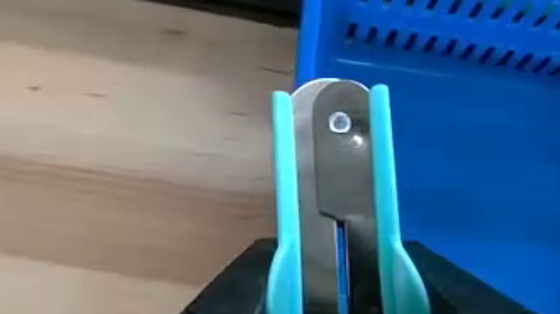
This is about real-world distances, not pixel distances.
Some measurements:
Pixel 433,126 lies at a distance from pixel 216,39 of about 9 centimetres.
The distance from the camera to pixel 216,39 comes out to 20 centimetres.
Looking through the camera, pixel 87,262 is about 18 centimetres away.
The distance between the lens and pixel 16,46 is 19 centimetres.
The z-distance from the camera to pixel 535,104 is 20 centimetres.
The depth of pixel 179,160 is 19 centimetres.
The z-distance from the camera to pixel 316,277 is 10 centimetres.
